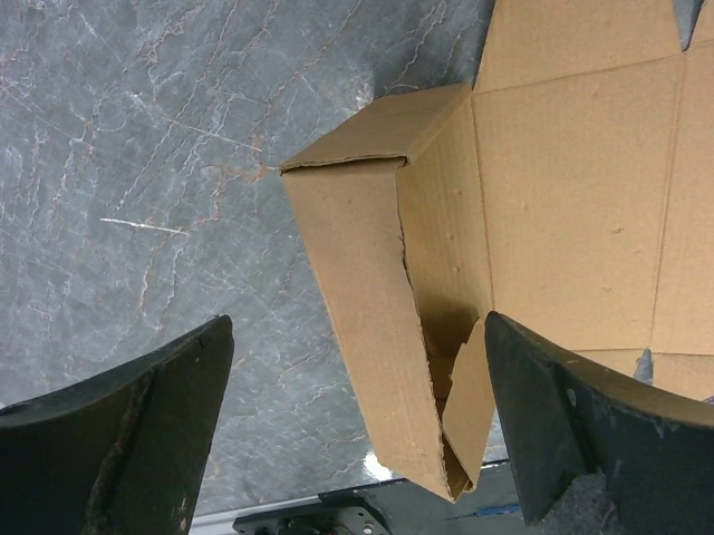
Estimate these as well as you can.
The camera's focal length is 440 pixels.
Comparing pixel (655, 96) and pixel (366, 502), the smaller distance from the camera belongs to pixel (655, 96).
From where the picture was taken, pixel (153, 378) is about 0.093 m away.
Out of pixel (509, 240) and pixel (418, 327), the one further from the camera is pixel (509, 240).
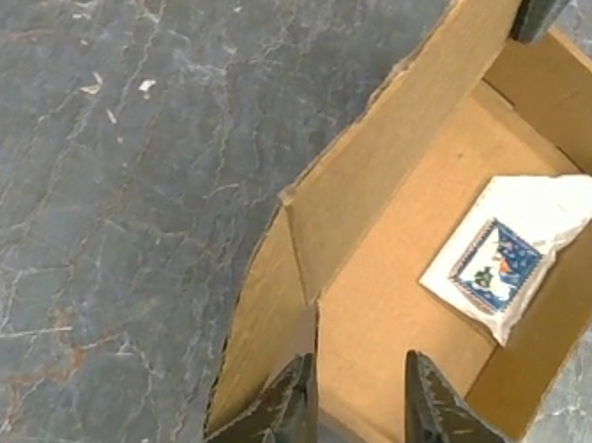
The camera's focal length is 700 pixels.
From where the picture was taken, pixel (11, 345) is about 0.294 m away.
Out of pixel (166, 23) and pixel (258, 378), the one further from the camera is pixel (166, 23).
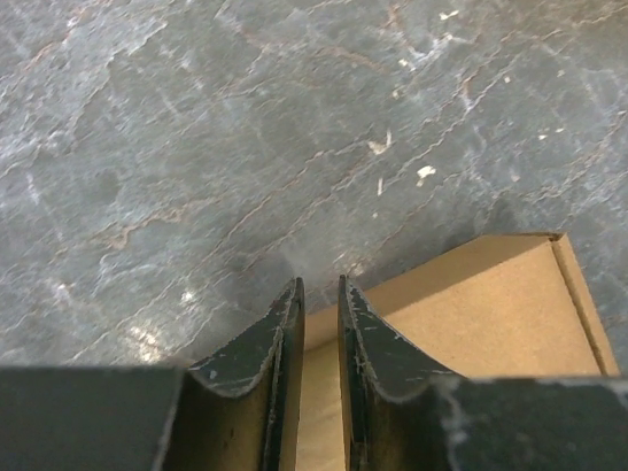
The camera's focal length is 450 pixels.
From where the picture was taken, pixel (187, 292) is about 0.187 m away.
